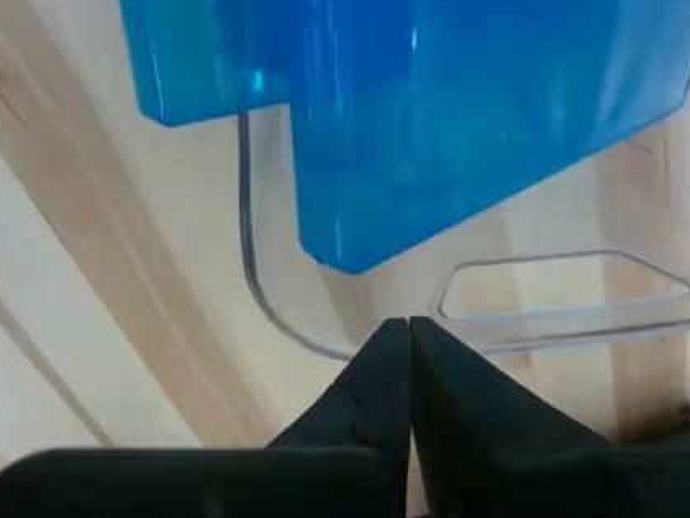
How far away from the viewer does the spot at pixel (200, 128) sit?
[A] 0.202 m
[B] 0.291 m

[A]

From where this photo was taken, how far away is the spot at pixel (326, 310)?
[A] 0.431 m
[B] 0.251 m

[B]

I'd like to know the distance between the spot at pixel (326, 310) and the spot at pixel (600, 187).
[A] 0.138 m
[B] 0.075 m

[A]

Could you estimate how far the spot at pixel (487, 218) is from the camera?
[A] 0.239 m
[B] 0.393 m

[A]

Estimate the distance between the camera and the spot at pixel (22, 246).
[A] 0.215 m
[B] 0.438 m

[A]

